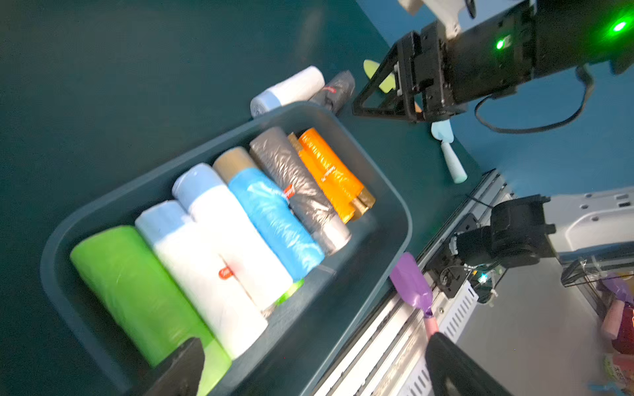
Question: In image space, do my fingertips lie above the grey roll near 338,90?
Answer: No.

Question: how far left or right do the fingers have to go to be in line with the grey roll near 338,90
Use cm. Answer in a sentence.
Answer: To be in line with the grey roll near 338,90, the fingertips should slide 4.6 centimeters to the right.

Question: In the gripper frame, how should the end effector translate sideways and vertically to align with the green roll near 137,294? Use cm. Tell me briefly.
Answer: You'd move 13.5 centimeters to the left and 4.1 centimeters down.

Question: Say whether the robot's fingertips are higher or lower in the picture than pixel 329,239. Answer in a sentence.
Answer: The robot's fingertips are lower in the picture.

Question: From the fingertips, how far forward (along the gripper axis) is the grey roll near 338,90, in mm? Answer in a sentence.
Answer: To be level with the grey roll near 338,90, the gripper must still advance 389 millimeters.

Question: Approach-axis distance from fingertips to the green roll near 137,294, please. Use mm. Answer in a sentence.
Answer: The remaining forward travel before the fingers are even with the green roll near 137,294 is 65 millimeters.

